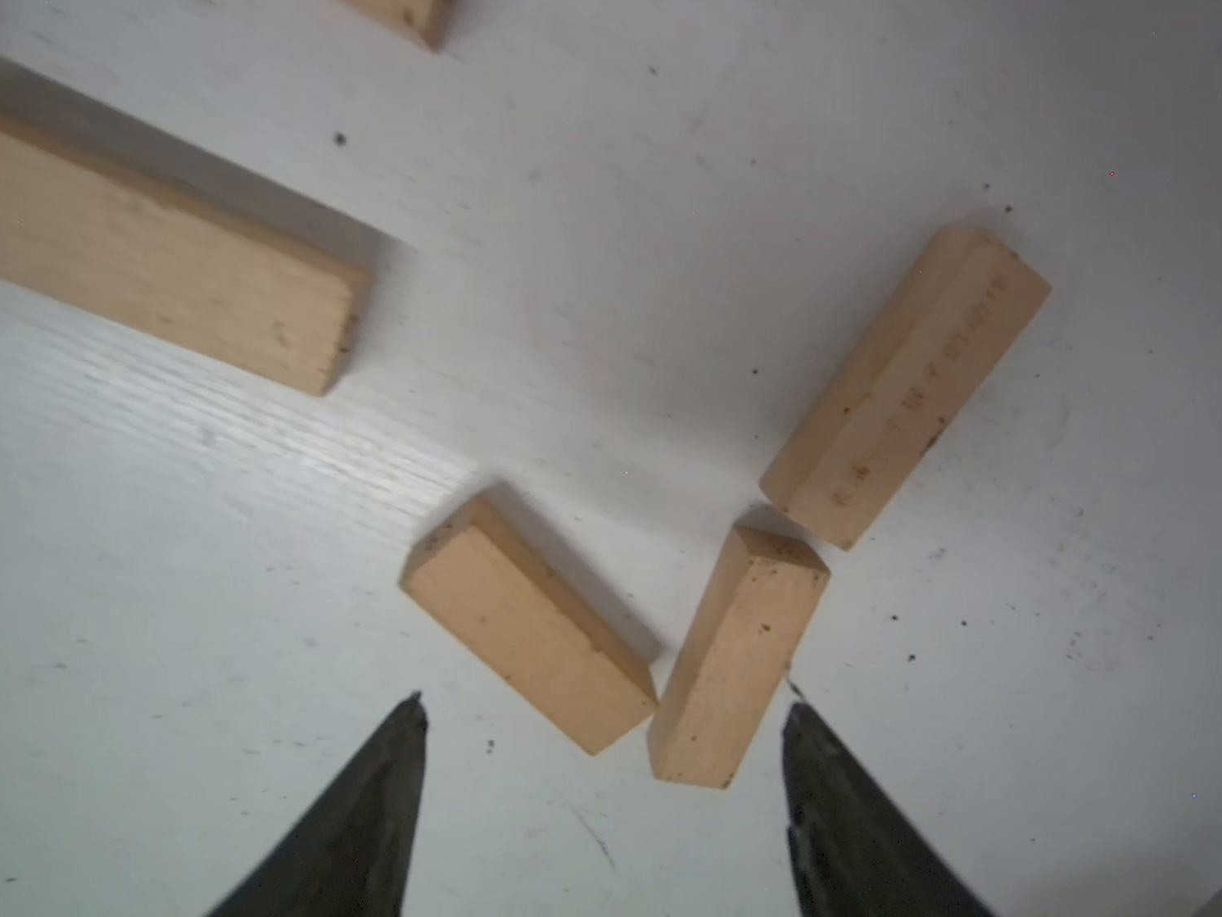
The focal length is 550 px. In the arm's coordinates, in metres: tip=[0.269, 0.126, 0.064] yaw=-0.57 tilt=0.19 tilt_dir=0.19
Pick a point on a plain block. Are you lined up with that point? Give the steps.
Plain block: at (771, 577)
Spot straight below the gripper: (566, 553)
Gap right in the picture ≈ 0.053 m
Gap up in the picture ≈ -0.003 m
Picture right, in the arm's axes = (cos(yaw), sin(yaw)) = (cos(-0.57), sin(-0.57)) = (0.842, -0.540)
Picture up, in the arm's axes = (-sin(yaw), cos(yaw)) = (0.540, 0.842)
Move = gap right × picture right + gap up × picture up = 0.053 × (0.842, -0.540) + (-0.003) × (0.540, 0.842) = (0.043, -0.031) m
Target = tip + move = (0.269, 0.126) + (0.043, -0.031) = (0.312, 0.095) m
Distance to move = √(0.043² + (-0.031)²) = 0.053 m
Lined up (within 0.02 m)? 0.053 ≥ 0.02, so no
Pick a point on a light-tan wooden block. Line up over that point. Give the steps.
Light-tan wooden block: at (968, 297)
Spot straight below the gripper: (566, 553)
Gap right in the picture ≈ 0.088 m
Gap up in the picture ≈ 0.065 m
Picture right, in the arm's axes = (cos(yaw), sin(yaw)) = (cos(-0.57), sin(-0.57)) = (0.842, -0.540)
Picture up, in the arm's axes = (-sin(yaw), cos(yaw)) = (0.540, 0.842)
Move = gap right × picture right + gap up × picture up = 0.088 × (0.842, -0.540) + 0.065 × (0.540, 0.842) = (0.109, 0.007) m
Target = tip + move = (0.269, 0.126) + (0.109, 0.007) = (0.378, 0.133) m
Distance to move = √(0.109² + 0.007²) = 0.109 m
Lined up to begin with (within 0.02 m)? 0.109 ≥ 0.02, so no
